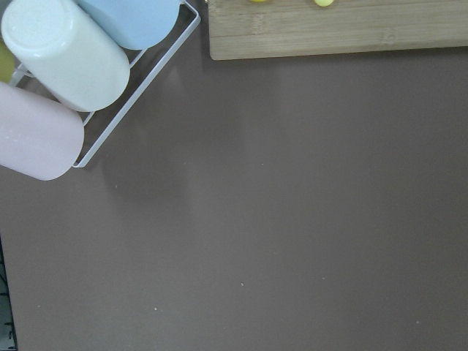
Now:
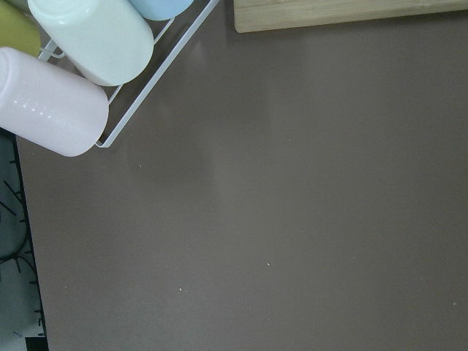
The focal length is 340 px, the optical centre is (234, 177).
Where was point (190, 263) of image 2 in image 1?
[165, 283]
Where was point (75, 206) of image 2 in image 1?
[50, 225]
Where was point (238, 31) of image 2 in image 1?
[214, 58]
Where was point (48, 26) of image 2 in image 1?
[23, 58]
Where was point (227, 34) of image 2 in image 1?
[203, 61]
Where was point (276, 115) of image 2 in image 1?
[249, 140]
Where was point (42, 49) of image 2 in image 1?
[19, 69]
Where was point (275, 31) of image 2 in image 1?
[249, 59]
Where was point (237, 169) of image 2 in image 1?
[211, 190]
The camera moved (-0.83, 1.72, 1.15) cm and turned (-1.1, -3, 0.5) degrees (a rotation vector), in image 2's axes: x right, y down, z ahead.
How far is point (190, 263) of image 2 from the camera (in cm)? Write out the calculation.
In image 1: (165, 283)
Lens distortion: small
Corrected for the turn = (165, 283) rotated by (1.1, 3, -0.5) degrees = (185, 275)
Parallax in y = 275 - 263 = 12 px
Pixels from centre = 275 - 177 = 98 px
Depth = (focal length * move down - pixels from centre * move ahead) / parallax = (340 * 1.72 - 98 * 1.15) / 12 = (584.8 - 112.7) / 12 = 472.1 / 12 = 39.3 cm
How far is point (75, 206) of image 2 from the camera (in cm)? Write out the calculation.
In image 1: (50, 225)
Lens distortion: small
Corrected for the turn = (50, 225) rotated by (1.1, 3, -0.5) degrees = (73, 219)
Parallax in y = 219 - 206 = 13 px
Pixels from centre = 219 - 177 = 42 px
Depth = (focal length * move down - pixels from centre * move ahead) / parallax = (340 * 1.72 - 42 * 1.15) / 13 = (584.8 - 48.3) / 13 = 536.5 / 13 = 41.3 cm
